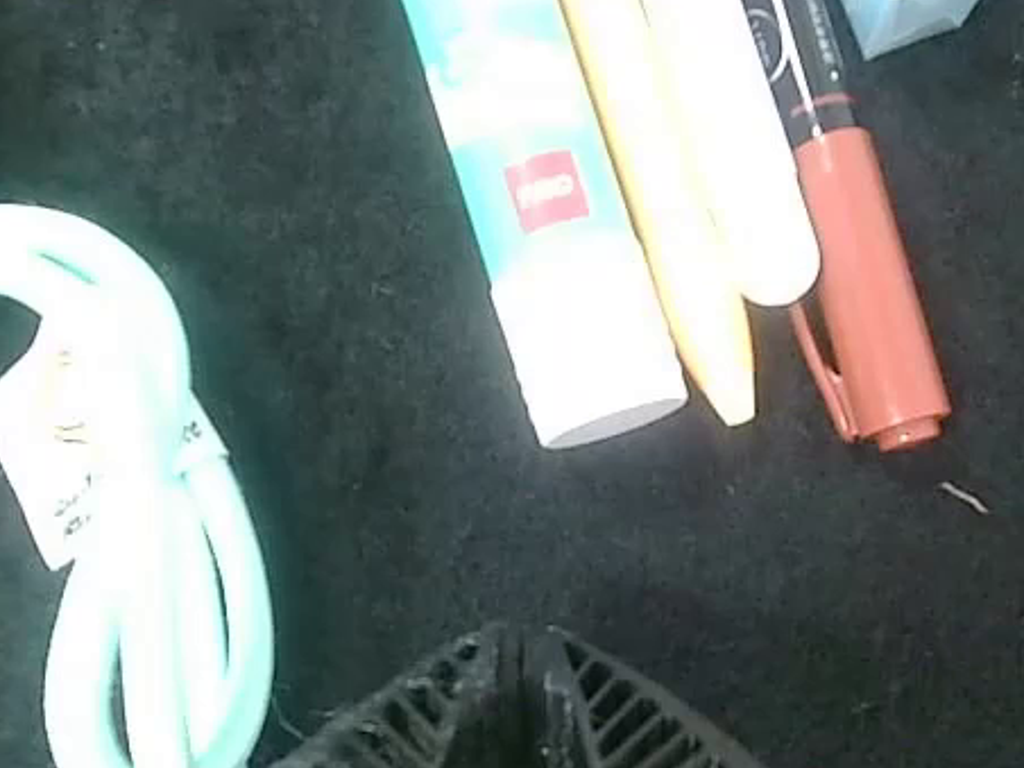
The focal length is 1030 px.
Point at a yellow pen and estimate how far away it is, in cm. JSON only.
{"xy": [664, 243], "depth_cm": 13.7}
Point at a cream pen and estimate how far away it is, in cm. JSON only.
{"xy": [732, 150], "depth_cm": 13.6}
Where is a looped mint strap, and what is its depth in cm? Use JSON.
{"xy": [134, 606], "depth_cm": 13.6}
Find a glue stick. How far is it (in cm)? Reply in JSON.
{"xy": [542, 218], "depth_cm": 13.0}
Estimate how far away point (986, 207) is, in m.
0.15
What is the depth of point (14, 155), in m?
0.15
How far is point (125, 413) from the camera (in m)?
0.14
